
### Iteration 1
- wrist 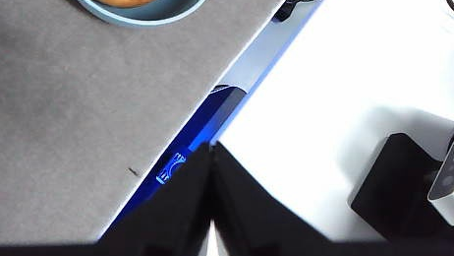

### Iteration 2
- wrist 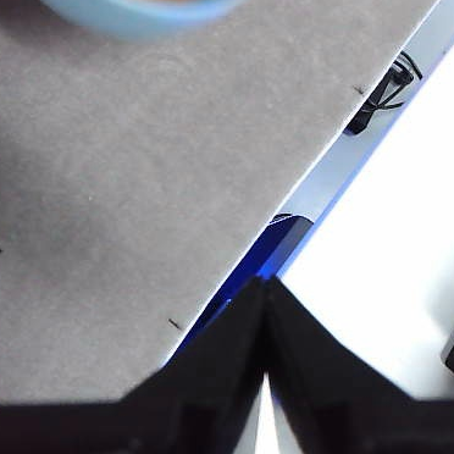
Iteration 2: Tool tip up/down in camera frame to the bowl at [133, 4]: up
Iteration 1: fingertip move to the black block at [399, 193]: 16.6cm to the right, then 17.3cm down, then 22.7cm forward
